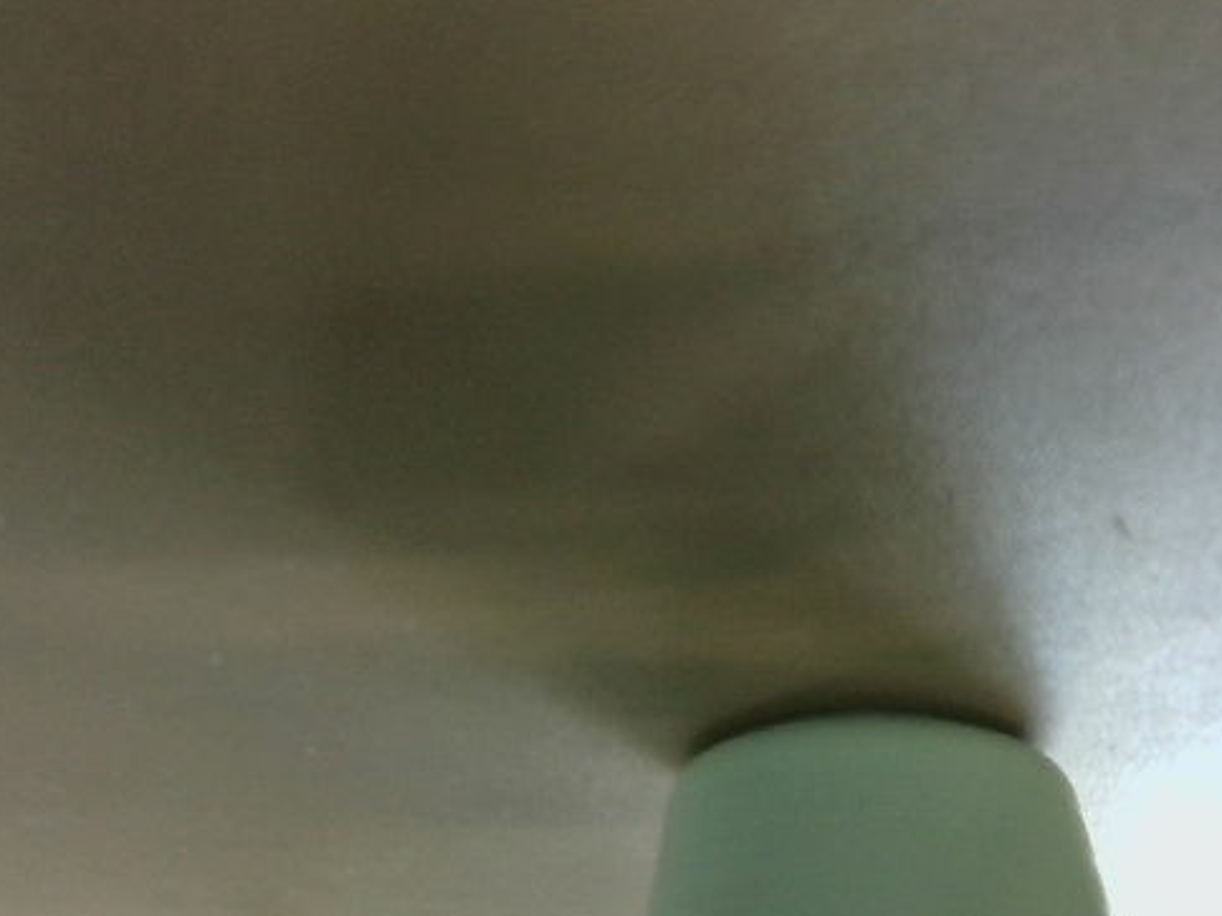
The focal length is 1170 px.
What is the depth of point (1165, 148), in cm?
7.2
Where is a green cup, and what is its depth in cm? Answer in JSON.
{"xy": [874, 871], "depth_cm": 12.8}
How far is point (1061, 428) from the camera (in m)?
0.10
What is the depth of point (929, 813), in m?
0.13
